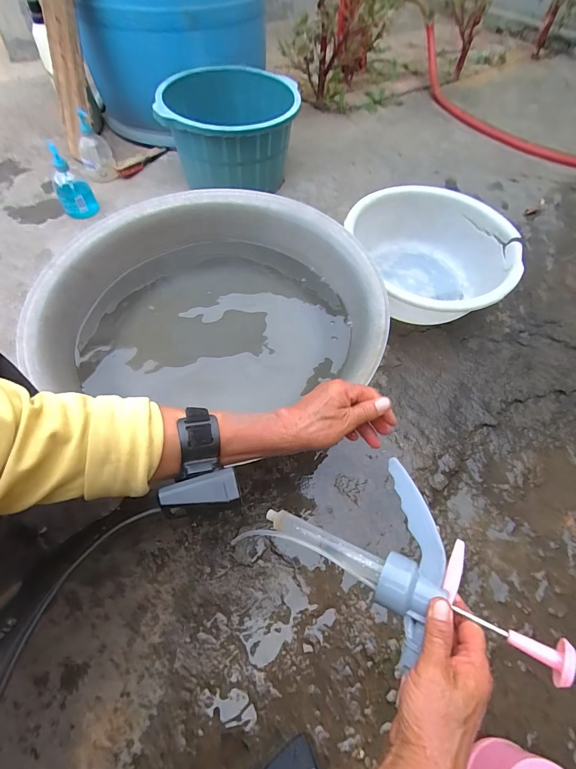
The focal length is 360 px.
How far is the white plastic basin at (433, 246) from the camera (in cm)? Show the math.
Opposite edges: (348, 231), (519, 232)
True size ≈ 40.1 cm
Apparent size = √((519 - 348)² + (232 - 231)²) = 171 px
Depth = focal length · true size / apparent size = 360 · 40.1 / 171 = 84.4 cm
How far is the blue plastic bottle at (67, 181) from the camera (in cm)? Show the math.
Opposite edges: (47, 141), (89, 218)
True size ≈ 22.4 cm
Apparent size = √((89 - 47)² + (218 - 141)²) = 88 px
Depth = focal length · true size / apparent size = 360 · 22.4 / 88 = 91.6 cm
